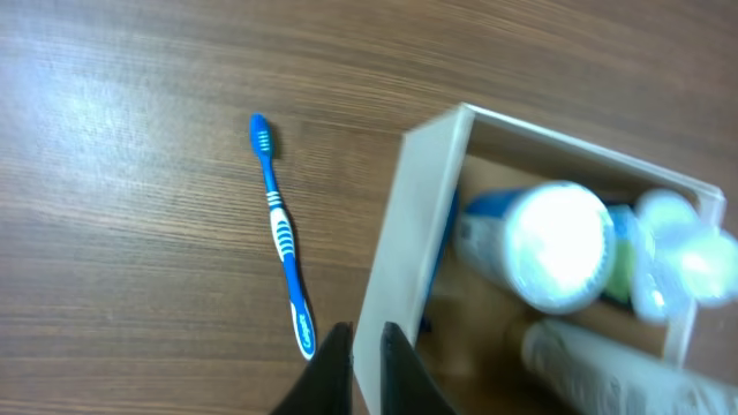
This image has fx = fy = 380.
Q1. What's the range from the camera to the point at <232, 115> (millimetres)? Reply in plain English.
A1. Looking through the camera, the point at <232, 115> is about 266 millimetres away.

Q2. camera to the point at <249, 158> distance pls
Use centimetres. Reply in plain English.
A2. The depth of the point at <249, 158> is 27.0 centimetres.

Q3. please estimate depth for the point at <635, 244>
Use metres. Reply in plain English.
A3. In camera coordinates, the point at <635, 244> has a depth of 0.224 metres.

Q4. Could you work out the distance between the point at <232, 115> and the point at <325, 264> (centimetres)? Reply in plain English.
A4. The Euclidean distance from the point at <232, 115> to the point at <325, 264> measures 12.8 centimetres.

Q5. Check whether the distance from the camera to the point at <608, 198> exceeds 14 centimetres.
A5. Yep.

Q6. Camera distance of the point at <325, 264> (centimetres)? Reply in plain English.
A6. Along the camera's viewing axis, the point at <325, 264> is 28.5 centimetres out.

